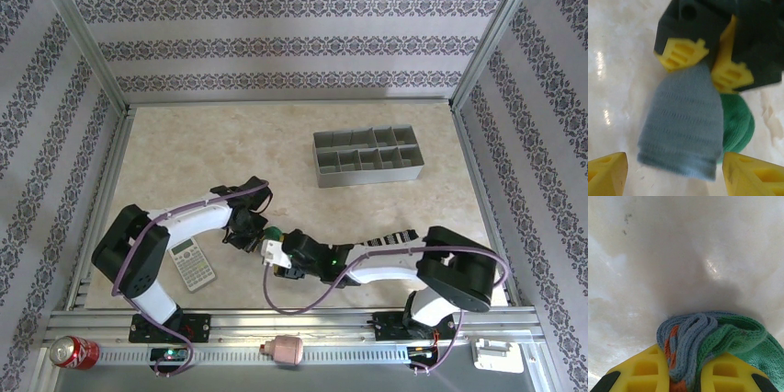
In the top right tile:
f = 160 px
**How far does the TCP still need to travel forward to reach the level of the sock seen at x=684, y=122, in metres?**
0.009 m

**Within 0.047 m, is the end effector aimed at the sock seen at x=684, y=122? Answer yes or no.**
Yes

